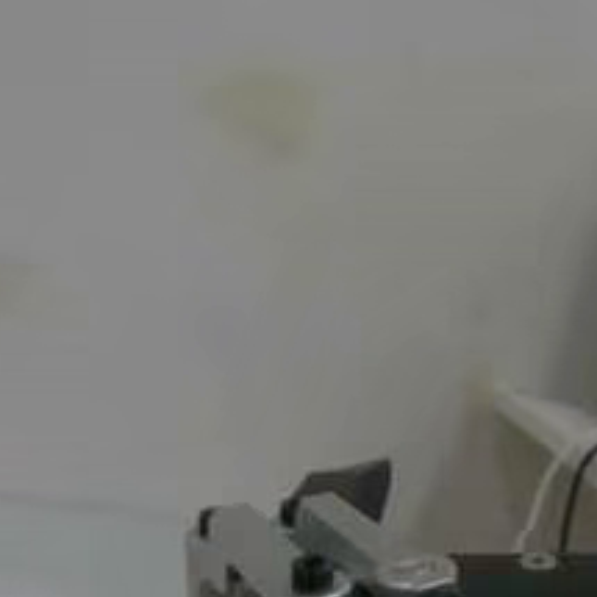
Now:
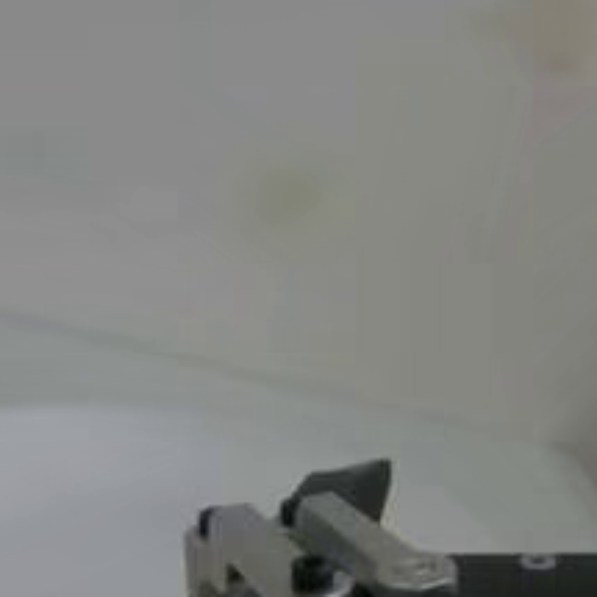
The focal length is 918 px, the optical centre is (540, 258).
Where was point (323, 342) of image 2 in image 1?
[27, 445]
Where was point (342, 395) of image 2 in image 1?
[51, 501]
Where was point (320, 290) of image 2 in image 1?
[22, 388]
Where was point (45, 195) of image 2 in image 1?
out of view
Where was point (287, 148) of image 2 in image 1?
out of view
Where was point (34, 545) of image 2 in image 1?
out of view
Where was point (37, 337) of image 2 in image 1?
out of view
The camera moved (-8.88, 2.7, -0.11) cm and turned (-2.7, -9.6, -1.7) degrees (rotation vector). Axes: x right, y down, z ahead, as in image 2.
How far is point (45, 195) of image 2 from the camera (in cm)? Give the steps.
In image 1: out of view, so can't triangulate
Depth ≈ 64.8 cm
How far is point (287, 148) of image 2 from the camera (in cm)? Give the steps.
In image 1: out of view, so can't triangulate
Depth ≈ 68.5 cm
